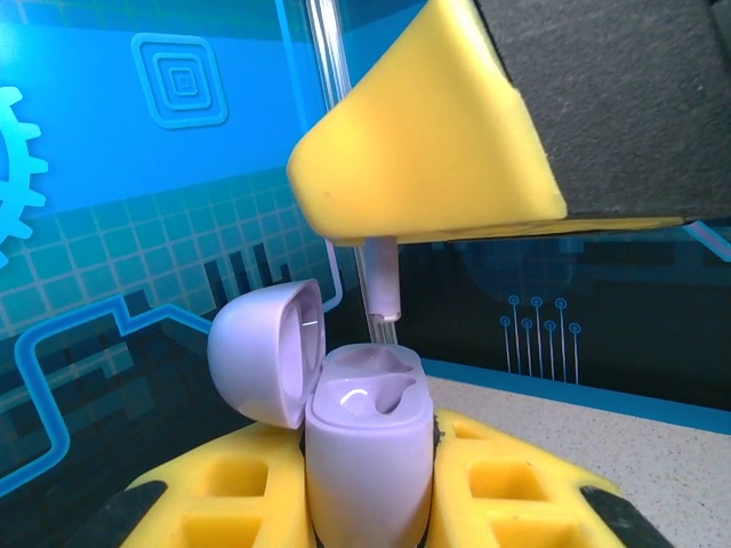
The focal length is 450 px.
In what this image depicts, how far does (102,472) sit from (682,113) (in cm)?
63.3

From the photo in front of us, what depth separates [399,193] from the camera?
6.6 cm

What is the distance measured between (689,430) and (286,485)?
0.65 meters

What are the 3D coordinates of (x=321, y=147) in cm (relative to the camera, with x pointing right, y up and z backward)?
(-0.7, 2.0, -7.2)

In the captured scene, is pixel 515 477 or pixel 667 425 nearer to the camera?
pixel 515 477

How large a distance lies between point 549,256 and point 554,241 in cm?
2.4

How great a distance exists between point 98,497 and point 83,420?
95 millimetres

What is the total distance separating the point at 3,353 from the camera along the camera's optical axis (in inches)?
17.57

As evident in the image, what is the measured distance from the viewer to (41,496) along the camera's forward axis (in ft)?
1.55

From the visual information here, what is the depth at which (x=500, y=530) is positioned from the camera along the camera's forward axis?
6.1 centimetres

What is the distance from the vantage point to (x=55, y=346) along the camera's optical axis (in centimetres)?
48.1

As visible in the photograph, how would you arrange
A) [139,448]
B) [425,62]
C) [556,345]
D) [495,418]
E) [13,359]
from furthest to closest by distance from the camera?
[556,345] → [495,418] → [139,448] → [13,359] → [425,62]

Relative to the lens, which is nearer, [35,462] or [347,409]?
[347,409]

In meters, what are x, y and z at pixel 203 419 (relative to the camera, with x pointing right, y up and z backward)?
(-0.226, -0.204, -0.618)

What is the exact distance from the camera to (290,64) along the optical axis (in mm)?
721

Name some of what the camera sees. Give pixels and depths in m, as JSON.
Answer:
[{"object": "purple earbud", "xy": [385, 283], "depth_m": 0.082}]

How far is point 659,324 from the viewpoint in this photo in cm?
59.5

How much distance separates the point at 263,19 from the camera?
0.68 meters
